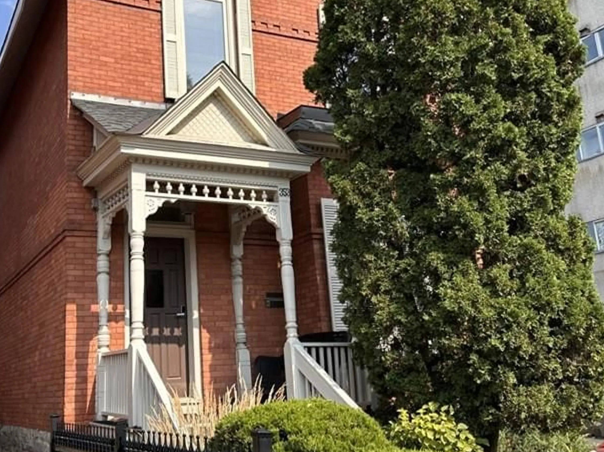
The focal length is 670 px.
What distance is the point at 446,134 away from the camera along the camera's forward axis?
7.43 metres

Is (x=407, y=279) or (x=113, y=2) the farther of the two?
(x=113, y=2)

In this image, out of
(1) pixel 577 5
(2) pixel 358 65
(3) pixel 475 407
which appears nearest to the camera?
(3) pixel 475 407

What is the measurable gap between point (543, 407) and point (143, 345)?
13.7 feet

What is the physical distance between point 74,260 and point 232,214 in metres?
2.44

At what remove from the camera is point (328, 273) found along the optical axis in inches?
393

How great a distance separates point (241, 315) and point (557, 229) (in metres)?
4.44

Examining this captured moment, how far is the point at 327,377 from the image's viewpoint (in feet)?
25.4

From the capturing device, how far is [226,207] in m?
10.1

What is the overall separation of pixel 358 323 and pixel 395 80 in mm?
2837

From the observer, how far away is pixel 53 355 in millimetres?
8922

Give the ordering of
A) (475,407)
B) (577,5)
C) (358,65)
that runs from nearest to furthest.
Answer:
(475,407) < (358,65) < (577,5)

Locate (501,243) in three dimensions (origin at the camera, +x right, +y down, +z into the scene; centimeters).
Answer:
(200, 16, 712)

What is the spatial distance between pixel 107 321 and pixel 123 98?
334 centimetres

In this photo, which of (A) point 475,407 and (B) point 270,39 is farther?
(B) point 270,39

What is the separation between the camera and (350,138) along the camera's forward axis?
319 inches

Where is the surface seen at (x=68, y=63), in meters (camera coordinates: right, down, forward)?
(-3.37, -2.35, 9.36)

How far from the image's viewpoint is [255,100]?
8.78 metres

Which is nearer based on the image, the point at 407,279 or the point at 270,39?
the point at 407,279

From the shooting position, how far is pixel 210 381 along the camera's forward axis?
9.45 metres

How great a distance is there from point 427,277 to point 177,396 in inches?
124

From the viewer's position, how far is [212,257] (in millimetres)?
9892

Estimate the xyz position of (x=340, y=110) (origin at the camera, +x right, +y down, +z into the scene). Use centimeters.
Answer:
(47, -144, 841)
